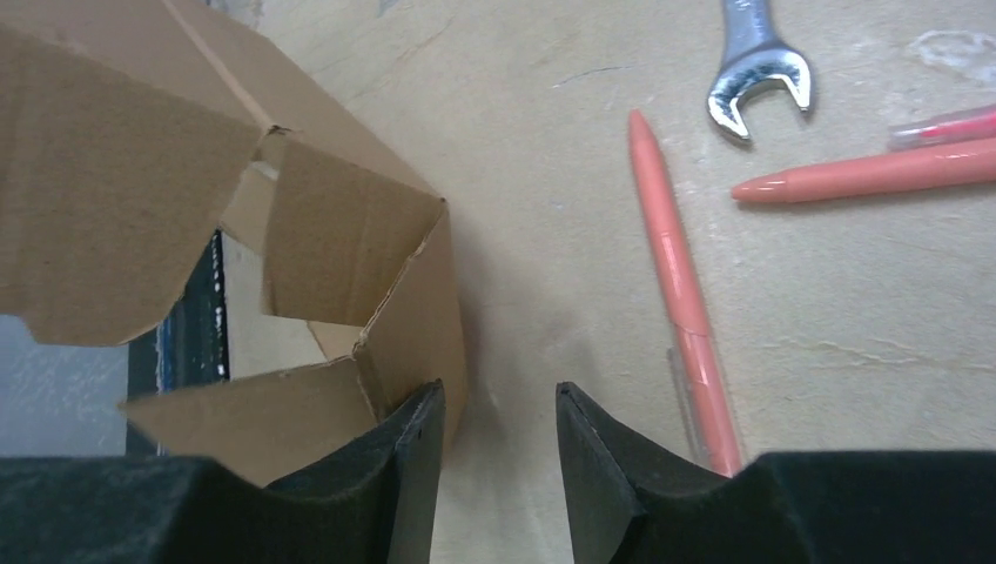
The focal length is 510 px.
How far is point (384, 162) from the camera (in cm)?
14.2
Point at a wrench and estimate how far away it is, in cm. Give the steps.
Location: (762, 65)
Edge pixels: (720, 66), (812, 79)
Apparent size = √((812 - 720)² + (79 - 66)²) = 93 px
True size ≈ 3.0 cm
Distance = focal length · true size / apparent size = 510 · 3.0 / 93 = 16.5 cm
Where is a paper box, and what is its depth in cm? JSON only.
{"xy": [174, 135], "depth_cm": 9.4}
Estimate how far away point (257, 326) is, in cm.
31.2
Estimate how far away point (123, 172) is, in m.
0.092
